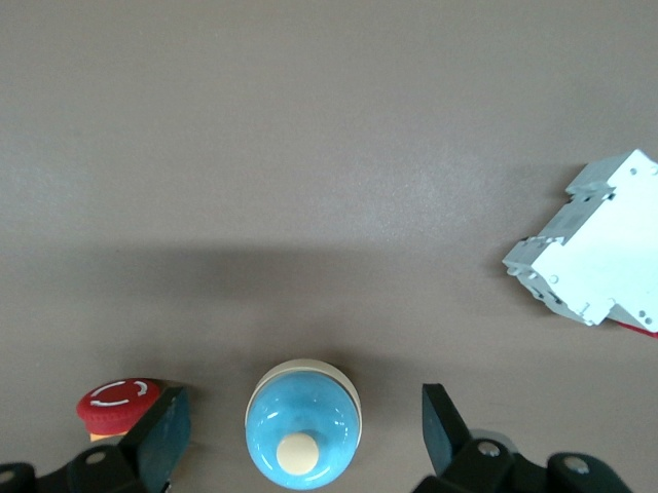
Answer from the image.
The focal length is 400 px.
Vertically, in the gripper's view, how far is the white breaker-like block at pixel 590,264 from the jaws' center line?
1.9 inches up
whats the distance gripper tips -> the red-topped button at pixel 110,410
about 4.1 inches
How far left/right must the TCP travel to sit in line with the white breaker-like block at pixel 590,264?
5.2 inches to the right
What forward advance puts the fingertips level with the white breaker-like block at pixel 590,264?
about 1.0 inches
